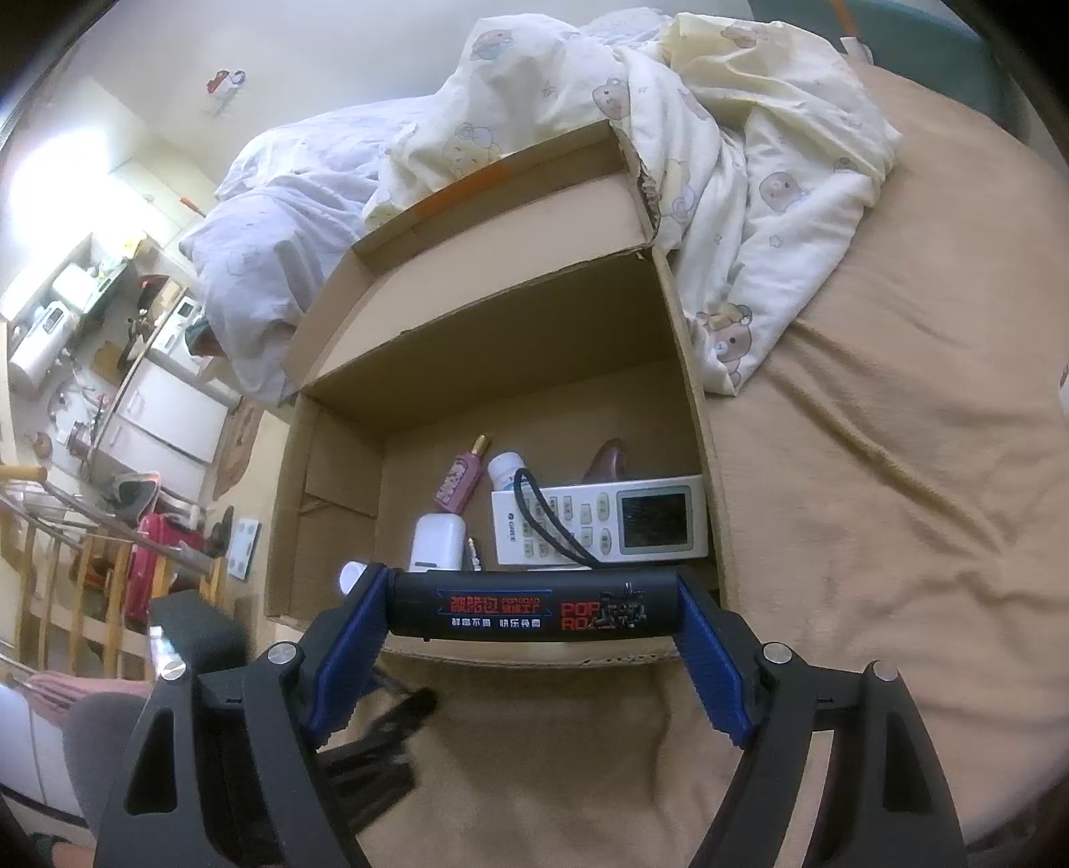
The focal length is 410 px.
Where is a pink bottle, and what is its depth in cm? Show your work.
Location: (466, 471)
Edge pixels: (444, 509), (486, 437)
Span in pixels = √((486 - 444)² + (509 - 437)²) = 83 px
True span ≈ 6.2 cm
Distance from the camera = focal length · true span / span in pixels = 410 · 6.2 / 83 = 30.6 cm
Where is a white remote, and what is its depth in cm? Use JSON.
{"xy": [636, 519], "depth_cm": 21.2}
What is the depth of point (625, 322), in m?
0.230
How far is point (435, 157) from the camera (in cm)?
33.1
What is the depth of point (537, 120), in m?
0.296
